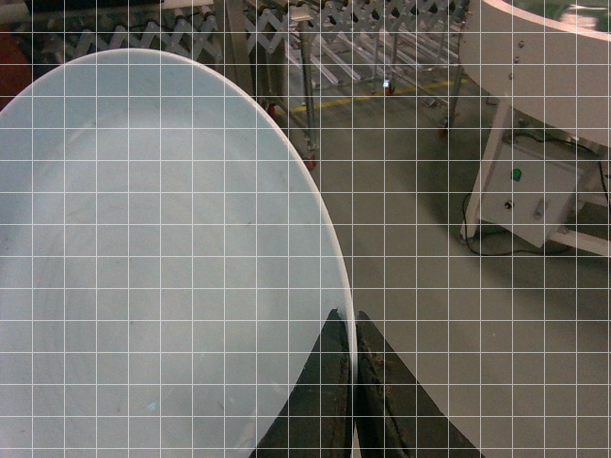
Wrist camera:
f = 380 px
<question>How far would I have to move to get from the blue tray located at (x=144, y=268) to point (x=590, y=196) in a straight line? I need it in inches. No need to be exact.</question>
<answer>74 inches</answer>
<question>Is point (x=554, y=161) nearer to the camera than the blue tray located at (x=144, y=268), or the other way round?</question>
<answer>The blue tray located at (x=144, y=268)</answer>
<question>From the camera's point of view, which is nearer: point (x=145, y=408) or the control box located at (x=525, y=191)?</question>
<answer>Point (x=145, y=408)</answer>
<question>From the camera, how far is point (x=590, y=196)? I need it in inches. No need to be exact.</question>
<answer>61 inches</answer>
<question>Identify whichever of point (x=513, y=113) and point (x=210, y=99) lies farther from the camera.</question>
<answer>Point (x=513, y=113)</answer>
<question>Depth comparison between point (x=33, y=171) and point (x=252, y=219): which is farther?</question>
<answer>Point (x=33, y=171)</answer>
